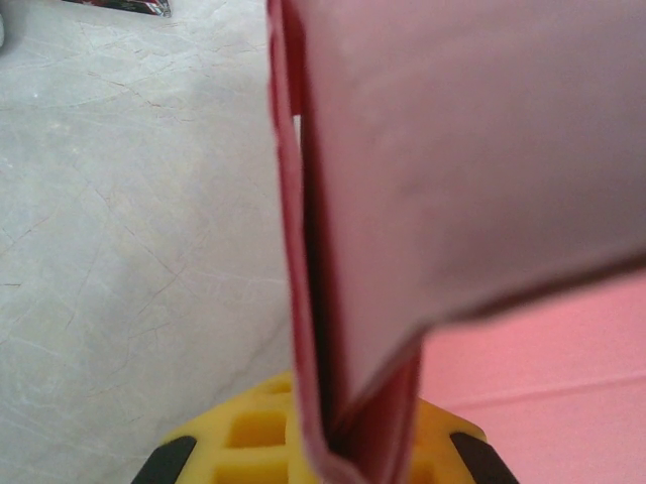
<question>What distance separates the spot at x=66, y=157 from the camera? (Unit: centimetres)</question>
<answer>14.7 centimetres</answer>
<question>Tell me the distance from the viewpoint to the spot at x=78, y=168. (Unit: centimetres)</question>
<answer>14.6 centimetres</answer>
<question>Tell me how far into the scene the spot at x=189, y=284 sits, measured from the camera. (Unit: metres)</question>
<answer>0.132 metres</answer>
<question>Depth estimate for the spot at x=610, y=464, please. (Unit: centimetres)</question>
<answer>11.6 centimetres</answer>
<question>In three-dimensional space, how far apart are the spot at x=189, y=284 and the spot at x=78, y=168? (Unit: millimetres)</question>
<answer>63 millimetres</answer>
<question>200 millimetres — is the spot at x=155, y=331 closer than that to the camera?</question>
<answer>yes</answer>
